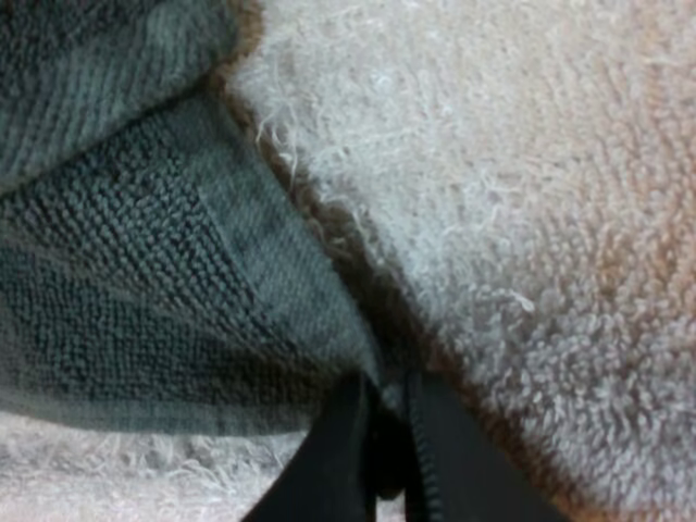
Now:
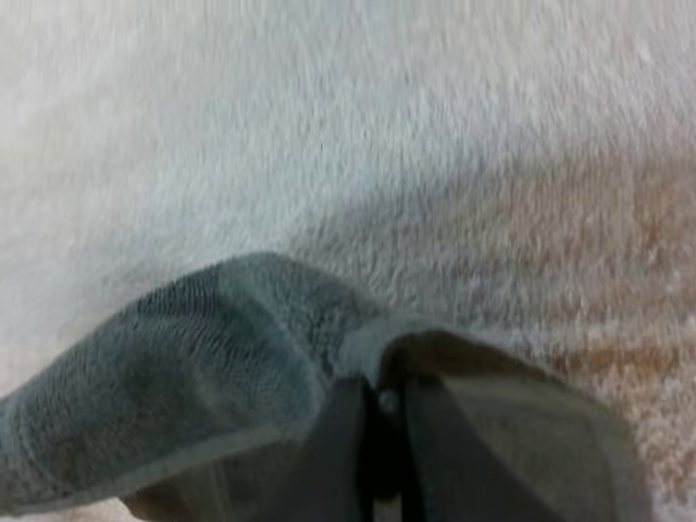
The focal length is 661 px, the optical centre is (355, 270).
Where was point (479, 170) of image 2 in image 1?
out of view
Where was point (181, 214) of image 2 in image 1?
out of view
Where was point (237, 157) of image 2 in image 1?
out of view
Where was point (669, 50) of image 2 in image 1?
out of view
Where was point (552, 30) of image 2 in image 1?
out of view
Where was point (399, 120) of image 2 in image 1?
out of view
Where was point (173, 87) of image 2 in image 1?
out of view
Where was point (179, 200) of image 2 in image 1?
out of view
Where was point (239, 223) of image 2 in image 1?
out of view
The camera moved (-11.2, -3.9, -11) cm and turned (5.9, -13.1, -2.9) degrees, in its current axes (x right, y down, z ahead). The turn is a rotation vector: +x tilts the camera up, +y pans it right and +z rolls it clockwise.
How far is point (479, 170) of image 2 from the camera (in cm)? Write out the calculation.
In image 1: out of view, so can't triangulate
Depth ~ 28.5 cm
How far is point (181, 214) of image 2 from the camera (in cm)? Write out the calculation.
In image 1: out of view, so can't triangulate
Depth ~ 40.5 cm
